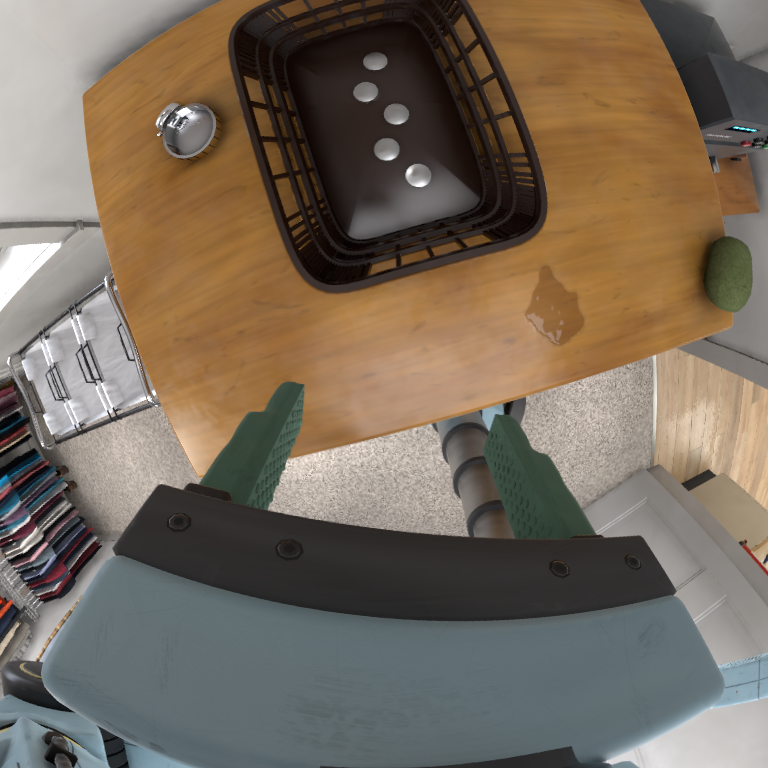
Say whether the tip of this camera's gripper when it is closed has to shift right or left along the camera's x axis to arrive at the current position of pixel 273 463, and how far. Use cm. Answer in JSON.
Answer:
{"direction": "left", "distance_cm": 4.0}

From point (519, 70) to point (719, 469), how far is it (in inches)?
116.58

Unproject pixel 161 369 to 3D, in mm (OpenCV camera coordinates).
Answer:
(-263, -17, 370)

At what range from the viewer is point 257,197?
307 mm

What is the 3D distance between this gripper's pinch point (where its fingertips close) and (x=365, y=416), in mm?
228

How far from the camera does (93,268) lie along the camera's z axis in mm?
1032

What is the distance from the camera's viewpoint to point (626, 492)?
1.731 metres

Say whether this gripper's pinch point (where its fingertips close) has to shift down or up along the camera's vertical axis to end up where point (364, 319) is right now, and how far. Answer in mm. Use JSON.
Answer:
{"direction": "up", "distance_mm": 78}

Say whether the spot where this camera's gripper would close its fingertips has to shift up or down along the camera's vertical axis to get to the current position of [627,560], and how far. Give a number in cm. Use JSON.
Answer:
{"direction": "down", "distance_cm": 2.3}

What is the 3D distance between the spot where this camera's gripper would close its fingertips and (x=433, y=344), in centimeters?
21.0

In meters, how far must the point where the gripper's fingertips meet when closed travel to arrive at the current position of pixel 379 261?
0.184

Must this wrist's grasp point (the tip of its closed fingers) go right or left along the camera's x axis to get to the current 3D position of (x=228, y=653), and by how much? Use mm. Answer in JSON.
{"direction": "left", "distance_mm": 26}

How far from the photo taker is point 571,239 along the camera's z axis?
1.010 feet

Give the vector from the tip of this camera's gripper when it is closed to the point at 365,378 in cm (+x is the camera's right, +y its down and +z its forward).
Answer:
(-2.5, -2.1, 21.2)

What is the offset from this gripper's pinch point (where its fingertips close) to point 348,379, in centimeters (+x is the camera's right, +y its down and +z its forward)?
(-4.2, -2.0, 21.3)

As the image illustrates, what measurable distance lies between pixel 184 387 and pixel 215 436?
0.069m

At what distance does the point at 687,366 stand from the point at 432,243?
7.036 feet

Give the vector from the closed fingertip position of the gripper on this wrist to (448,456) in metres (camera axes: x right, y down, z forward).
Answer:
(0.180, 0.194, 0.863)

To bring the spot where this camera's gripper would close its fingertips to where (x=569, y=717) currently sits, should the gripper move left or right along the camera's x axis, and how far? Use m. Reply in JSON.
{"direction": "right", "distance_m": 0.019}

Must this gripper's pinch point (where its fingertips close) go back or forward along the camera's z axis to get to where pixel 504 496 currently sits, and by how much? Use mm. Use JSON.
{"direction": "back", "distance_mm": 28}
